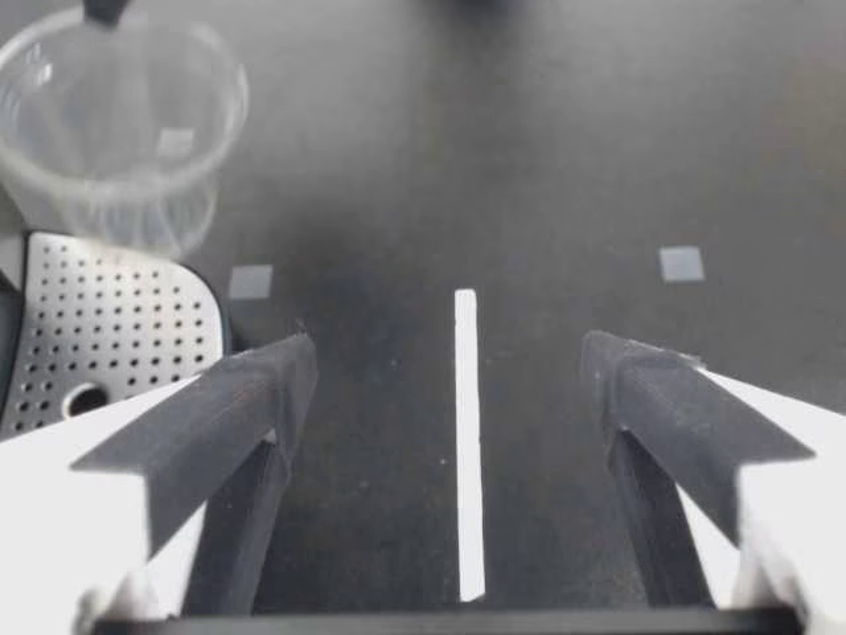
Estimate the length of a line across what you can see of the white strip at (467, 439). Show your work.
Real size ≈ 14.7 cm
Edge pixels: (464, 288), (472, 599)
Size in pixels = √((472 − 464)² + (599 − 288)²) = 311 px
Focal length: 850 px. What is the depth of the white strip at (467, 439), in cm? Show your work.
Depth = focal length × real size / size in pixels = 850 × 14.7 / 311 = 40.2 cm
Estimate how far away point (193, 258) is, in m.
0.43
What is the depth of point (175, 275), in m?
0.39
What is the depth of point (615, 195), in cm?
43.9
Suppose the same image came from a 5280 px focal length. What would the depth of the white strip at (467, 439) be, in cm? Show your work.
Depth = focal length × real size / size in pixels = 5280 × 14.7 / 311 = 249.6 cm
